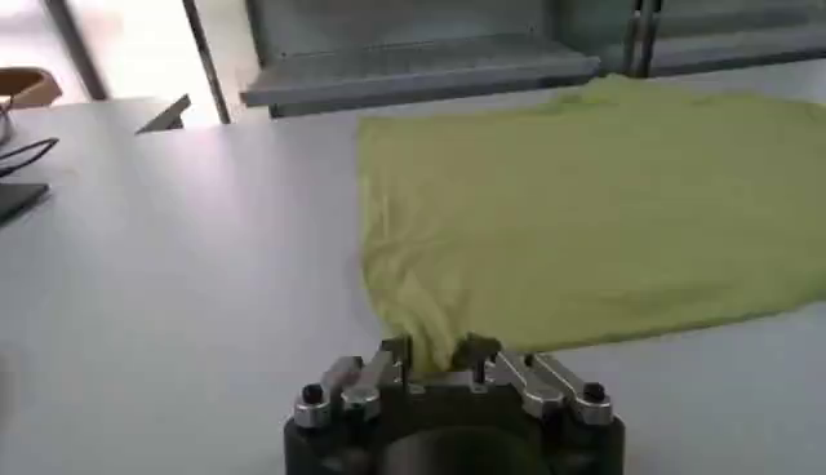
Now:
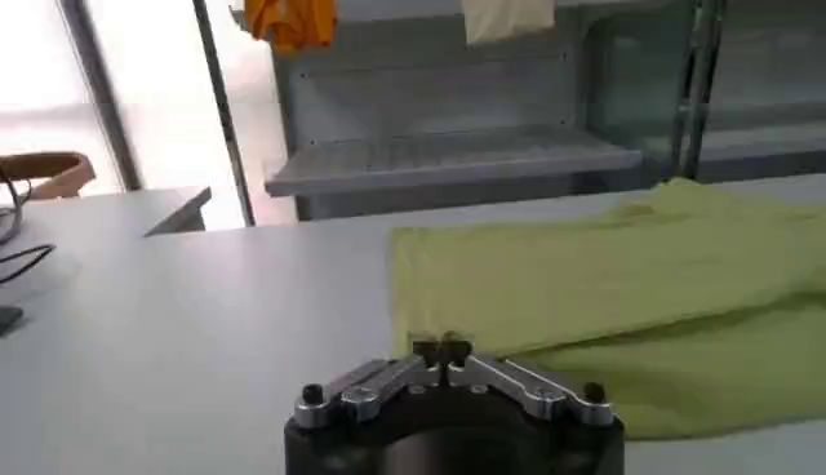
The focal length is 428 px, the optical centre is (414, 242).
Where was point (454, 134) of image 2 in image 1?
[425, 45]
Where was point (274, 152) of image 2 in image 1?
[246, 64]
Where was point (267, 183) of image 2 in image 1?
[242, 93]
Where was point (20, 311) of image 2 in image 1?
[45, 187]
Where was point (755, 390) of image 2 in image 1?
[612, 208]
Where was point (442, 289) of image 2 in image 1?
[398, 160]
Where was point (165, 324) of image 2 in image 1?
[173, 192]
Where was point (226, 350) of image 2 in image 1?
[226, 205]
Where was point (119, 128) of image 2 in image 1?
[79, 41]
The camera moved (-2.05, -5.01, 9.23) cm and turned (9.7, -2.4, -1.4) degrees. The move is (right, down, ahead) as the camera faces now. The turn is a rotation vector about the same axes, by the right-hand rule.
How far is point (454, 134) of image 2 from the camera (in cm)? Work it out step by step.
In image 1: (425, 45)
Lens distortion: small
Corrected for the turn = (425, 45) rotated by (-9.7, 2.4, 1.4) degrees = (446, 127)
Shift in x = 446 - 454 = -8 px, too small to triangulate
Depth by eye ~ 131.2 cm
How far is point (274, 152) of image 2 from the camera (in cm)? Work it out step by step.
In image 1: (246, 64)
Lens distortion: small
Corrected for the turn = (246, 64) rotated by (-9.7, 2.4, 1.4) degrees = (278, 143)
Shift in y = 143 - 152 = -9 px, too small to triangulate
Depth by eye ~ 144.9 cm
